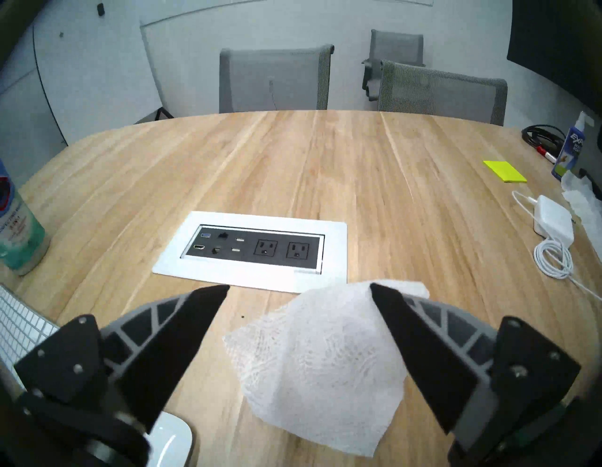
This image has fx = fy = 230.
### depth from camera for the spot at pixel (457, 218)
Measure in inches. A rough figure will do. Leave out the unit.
13

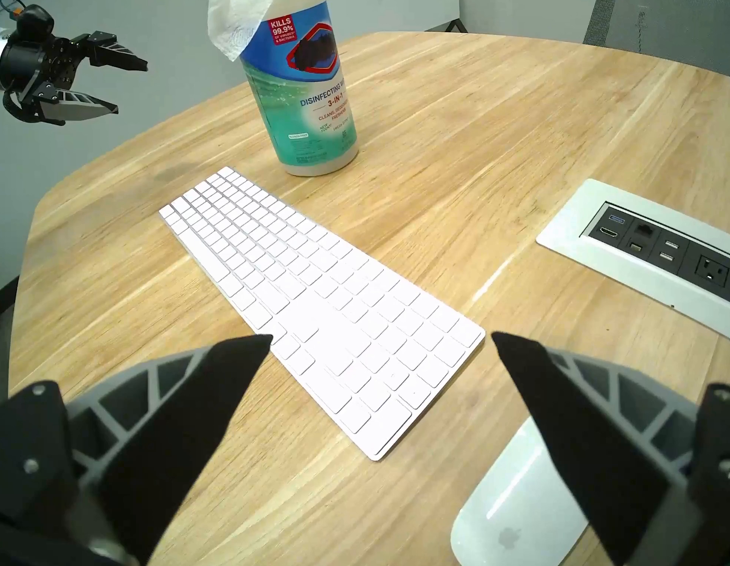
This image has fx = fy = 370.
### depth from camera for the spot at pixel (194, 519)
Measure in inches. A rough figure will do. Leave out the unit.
9

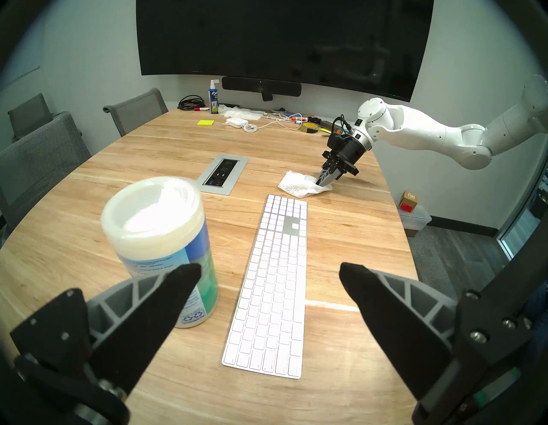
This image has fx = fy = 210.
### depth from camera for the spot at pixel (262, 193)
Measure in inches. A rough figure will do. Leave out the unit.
24

